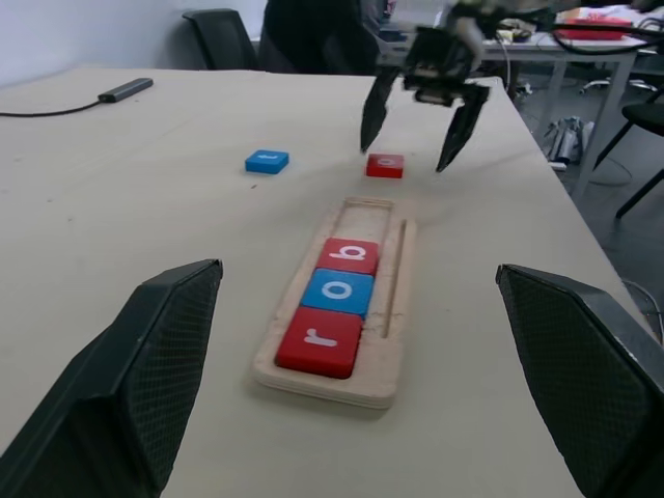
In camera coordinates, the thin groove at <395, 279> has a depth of 23 cm.
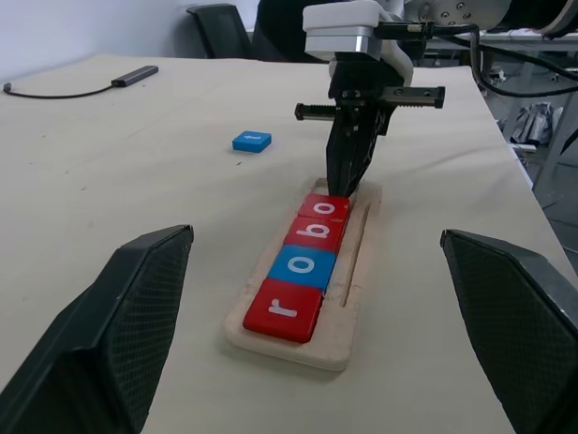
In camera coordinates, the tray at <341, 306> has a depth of 19 cm.
